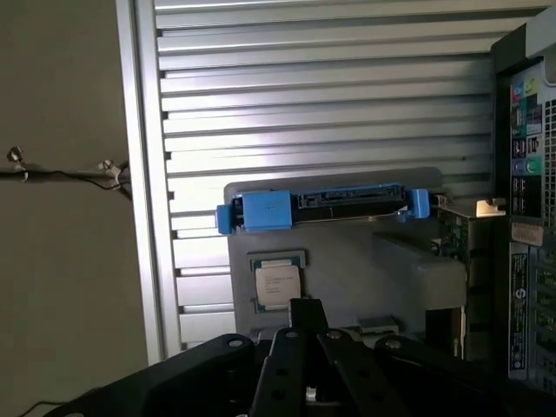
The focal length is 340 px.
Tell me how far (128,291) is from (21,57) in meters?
0.832

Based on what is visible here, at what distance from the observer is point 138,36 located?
0.325 meters

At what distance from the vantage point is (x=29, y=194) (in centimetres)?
111.9

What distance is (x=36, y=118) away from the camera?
110.2cm

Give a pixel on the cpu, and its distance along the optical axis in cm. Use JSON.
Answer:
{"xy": [276, 283], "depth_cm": 32.1}

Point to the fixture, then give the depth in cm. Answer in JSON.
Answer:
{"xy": [365, 261], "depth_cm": 33.4}

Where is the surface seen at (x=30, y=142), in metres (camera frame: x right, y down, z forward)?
(-0.809, -0.228, 1.109)

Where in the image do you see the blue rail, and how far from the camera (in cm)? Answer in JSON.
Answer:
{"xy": [321, 208], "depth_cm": 18.6}

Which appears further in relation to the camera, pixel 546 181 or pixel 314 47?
pixel 314 47

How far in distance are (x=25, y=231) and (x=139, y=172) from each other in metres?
1.072

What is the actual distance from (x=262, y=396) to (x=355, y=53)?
0.329m

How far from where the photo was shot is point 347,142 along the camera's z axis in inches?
13.17

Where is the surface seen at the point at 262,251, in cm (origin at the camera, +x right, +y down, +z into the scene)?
(-1.4, 3.8, 33.2)

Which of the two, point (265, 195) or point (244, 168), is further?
point (244, 168)

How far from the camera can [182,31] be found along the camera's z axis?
32.7 cm

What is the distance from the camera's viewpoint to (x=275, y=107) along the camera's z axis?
332 mm

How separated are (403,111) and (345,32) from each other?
0.310 feet

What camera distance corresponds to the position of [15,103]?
1.102m

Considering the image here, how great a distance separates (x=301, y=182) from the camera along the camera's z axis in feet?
1.097

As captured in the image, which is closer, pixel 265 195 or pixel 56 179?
pixel 265 195
